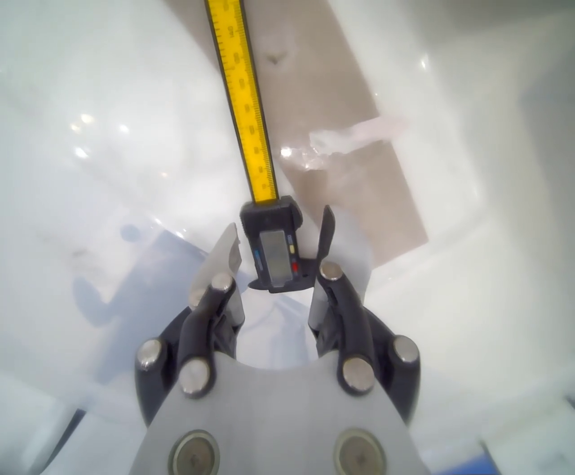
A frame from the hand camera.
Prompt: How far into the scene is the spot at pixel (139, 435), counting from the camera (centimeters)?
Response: Estimated at 27.0 cm.

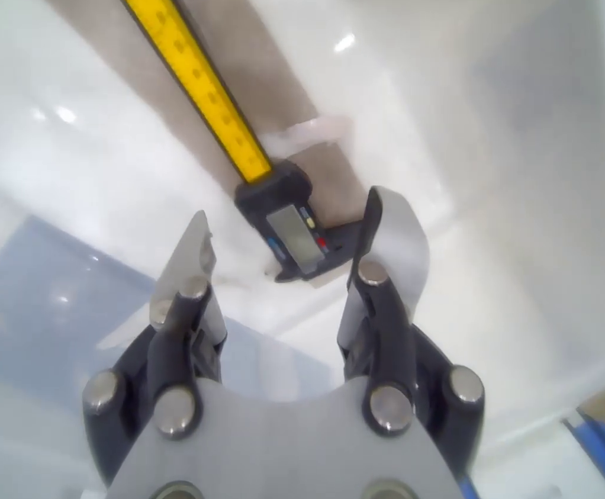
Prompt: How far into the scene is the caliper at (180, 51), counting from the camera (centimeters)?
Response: Estimated at 9.3 cm.

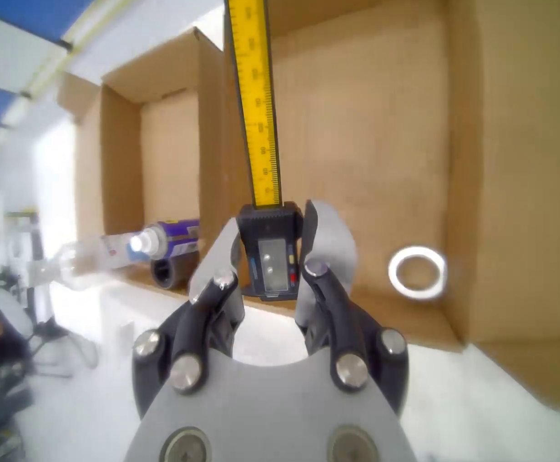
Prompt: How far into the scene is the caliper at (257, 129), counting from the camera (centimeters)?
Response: Estimated at 9.8 cm.

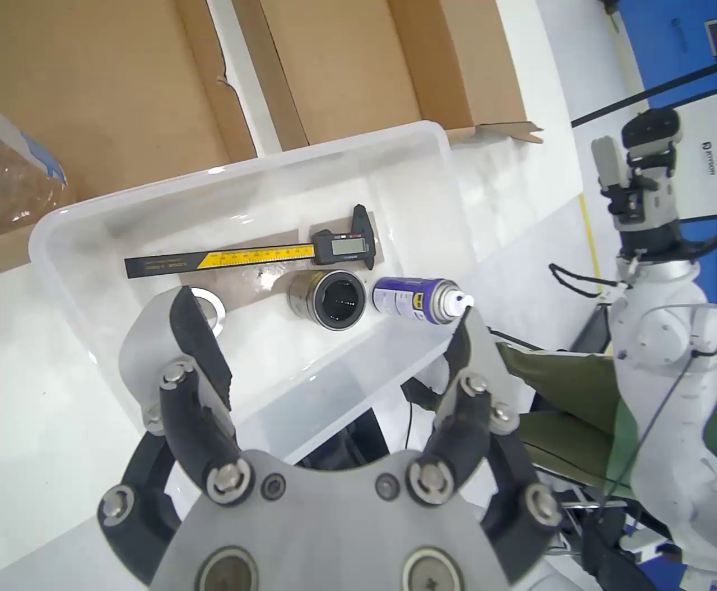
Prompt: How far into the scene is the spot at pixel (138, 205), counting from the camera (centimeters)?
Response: Estimated at 14.2 cm.

